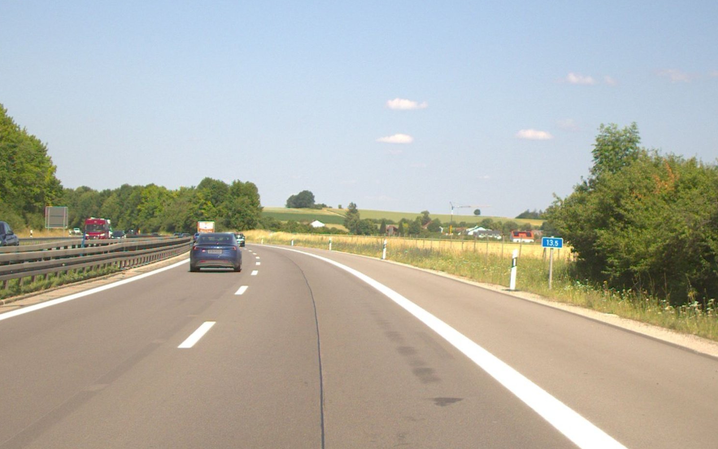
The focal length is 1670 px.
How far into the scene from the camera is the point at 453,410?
46.1 ft

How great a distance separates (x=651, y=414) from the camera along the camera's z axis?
45.7ft

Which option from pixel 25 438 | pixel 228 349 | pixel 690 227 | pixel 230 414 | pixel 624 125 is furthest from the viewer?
pixel 624 125

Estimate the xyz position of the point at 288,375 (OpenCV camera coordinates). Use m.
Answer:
(-0.73, 1.54, 17.19)

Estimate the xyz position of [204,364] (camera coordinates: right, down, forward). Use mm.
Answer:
(-1730, 1561, 18656)

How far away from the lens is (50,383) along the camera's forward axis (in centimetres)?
1634

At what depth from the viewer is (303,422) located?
1320 cm

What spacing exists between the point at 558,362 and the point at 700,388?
11.4ft

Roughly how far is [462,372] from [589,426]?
4782mm

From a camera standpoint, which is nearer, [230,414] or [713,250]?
[230,414]

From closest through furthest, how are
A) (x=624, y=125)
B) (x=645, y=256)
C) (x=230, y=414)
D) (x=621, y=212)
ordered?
(x=230, y=414), (x=645, y=256), (x=621, y=212), (x=624, y=125)

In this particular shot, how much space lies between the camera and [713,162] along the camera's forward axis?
4068 centimetres

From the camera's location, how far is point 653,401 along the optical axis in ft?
49.0

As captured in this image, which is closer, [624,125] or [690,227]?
[690,227]

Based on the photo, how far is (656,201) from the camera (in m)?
39.1

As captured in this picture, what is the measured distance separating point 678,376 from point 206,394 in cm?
536

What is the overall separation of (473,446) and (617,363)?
7968mm

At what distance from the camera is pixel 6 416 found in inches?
531

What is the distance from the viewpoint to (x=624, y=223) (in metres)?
41.2

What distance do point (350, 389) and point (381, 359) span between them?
364 cm

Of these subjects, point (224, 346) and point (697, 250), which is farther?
point (697, 250)

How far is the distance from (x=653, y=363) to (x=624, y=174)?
25.0m

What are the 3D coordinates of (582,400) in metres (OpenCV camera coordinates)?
(2.00, 1.56, 14.90)
